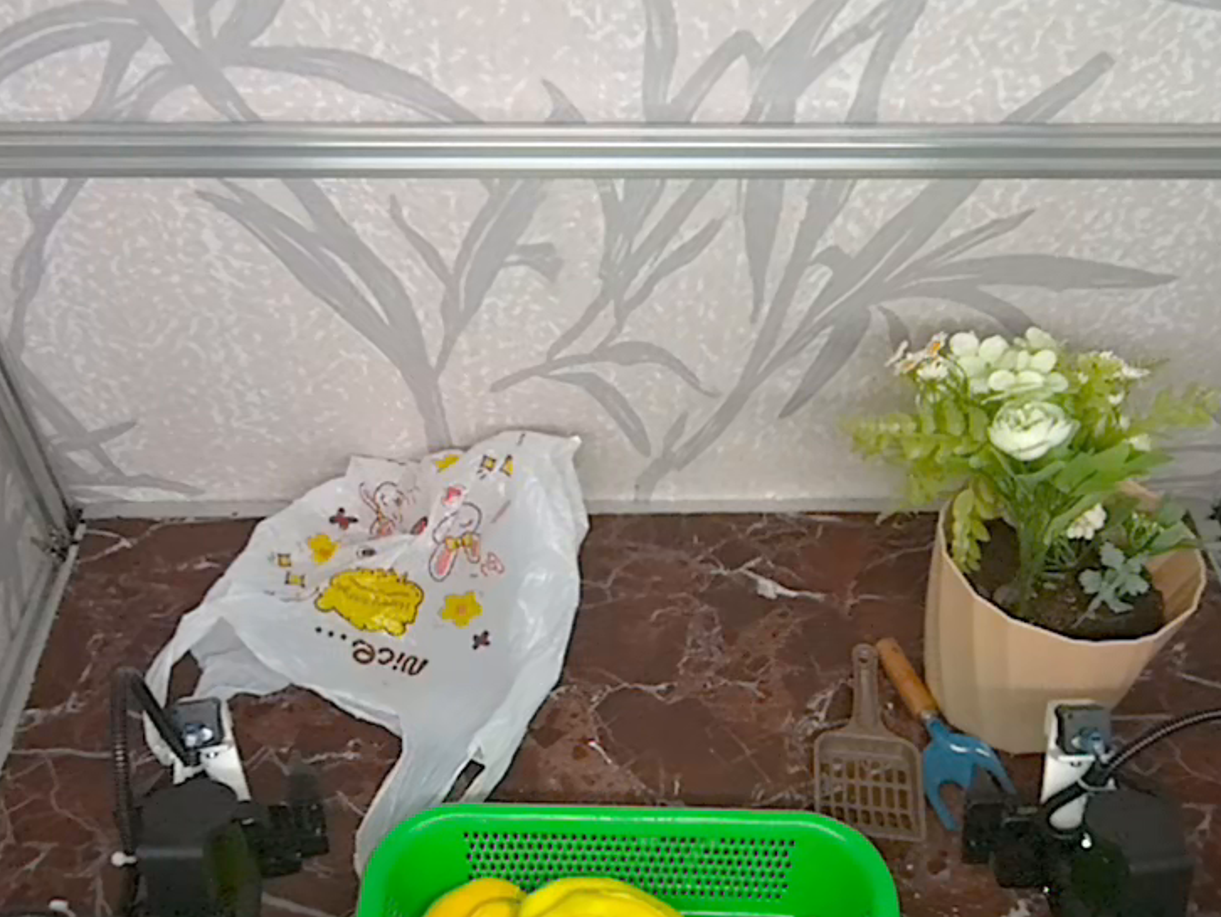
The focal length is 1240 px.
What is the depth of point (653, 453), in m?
1.22
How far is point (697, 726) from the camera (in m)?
1.07
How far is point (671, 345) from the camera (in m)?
1.13
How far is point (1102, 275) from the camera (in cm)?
107.1
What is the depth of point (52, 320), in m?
1.09
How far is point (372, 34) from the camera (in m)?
0.91
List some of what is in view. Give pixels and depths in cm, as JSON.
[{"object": "artificial white flower plant", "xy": [1035, 448], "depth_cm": 86.0}]
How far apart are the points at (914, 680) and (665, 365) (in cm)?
36.4
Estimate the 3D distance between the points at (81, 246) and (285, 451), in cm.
26.4
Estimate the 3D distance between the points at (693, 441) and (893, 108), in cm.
36.4
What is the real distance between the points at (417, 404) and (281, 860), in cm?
48.3
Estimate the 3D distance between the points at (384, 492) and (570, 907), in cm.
48.9
